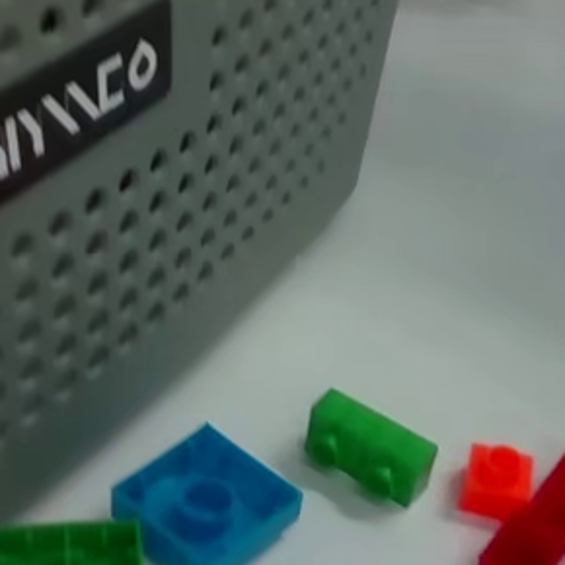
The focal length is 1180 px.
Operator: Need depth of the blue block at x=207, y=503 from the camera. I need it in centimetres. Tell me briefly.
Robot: Roughly 27.7 cm.
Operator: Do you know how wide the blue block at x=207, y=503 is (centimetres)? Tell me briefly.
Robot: Maybe 3.3 cm.
